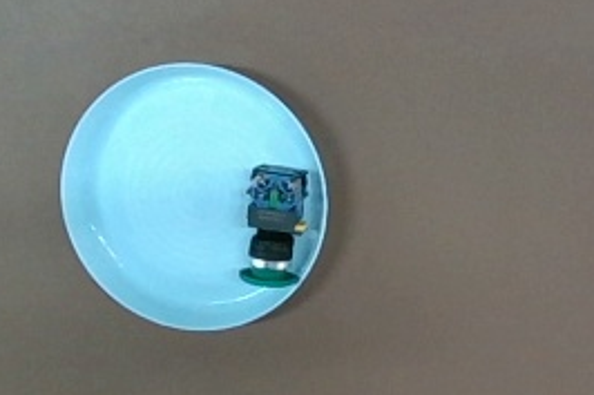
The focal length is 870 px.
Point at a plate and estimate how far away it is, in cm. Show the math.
Pixel: (161, 155)
Edge pixels: (194, 63), (194, 329)
Apparent span = 329 - 63 = 266 px
Physical span ~ 18.3 cm
Distance from the camera = focal length * physical span / apparent span = 870 * 18.3 / 266 = 59.9 cm
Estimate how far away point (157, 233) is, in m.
0.603
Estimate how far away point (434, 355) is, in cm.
60.5
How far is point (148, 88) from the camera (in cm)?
58.5
